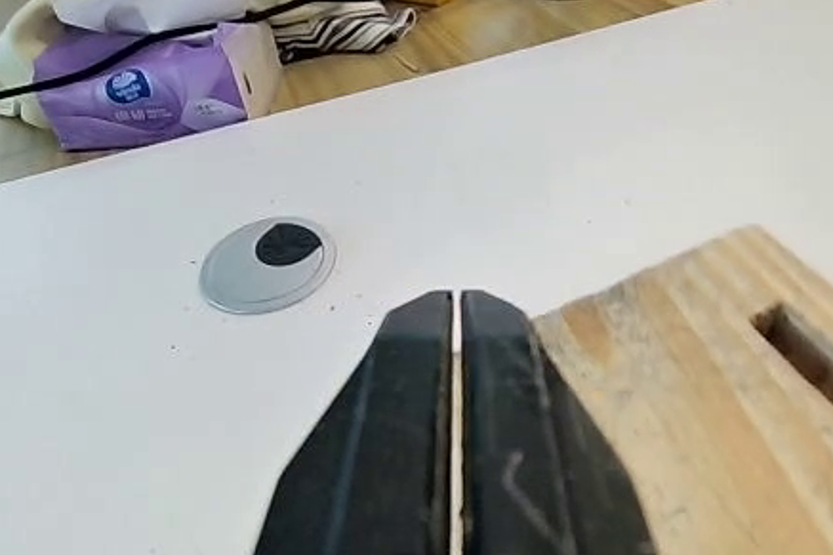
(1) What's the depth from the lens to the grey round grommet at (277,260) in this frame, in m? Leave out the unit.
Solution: 0.260
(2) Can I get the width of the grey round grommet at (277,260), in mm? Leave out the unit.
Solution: 60
